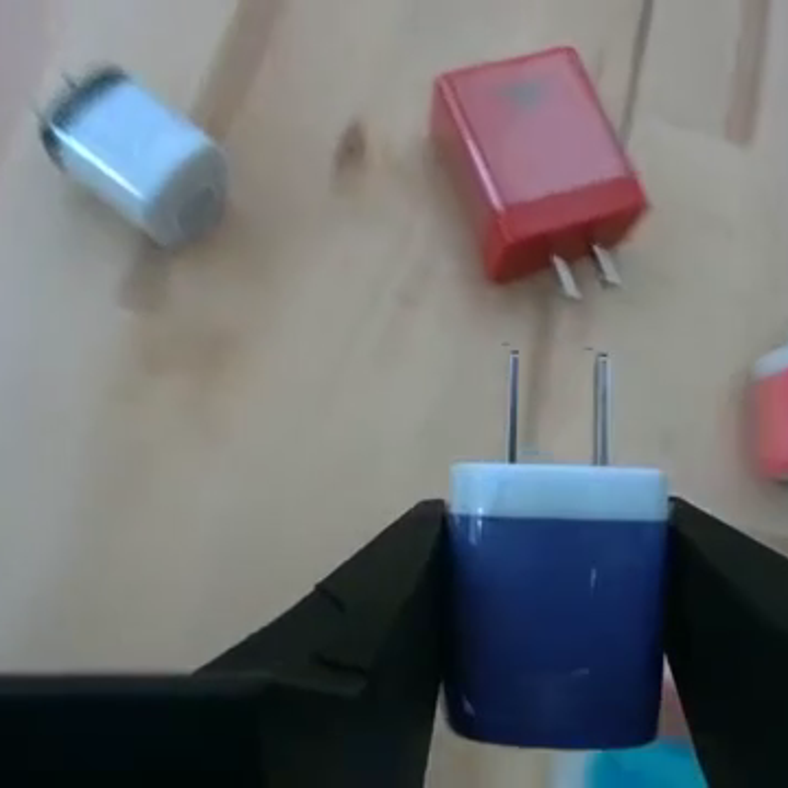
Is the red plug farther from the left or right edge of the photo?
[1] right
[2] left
2

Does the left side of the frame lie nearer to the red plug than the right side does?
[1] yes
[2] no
2

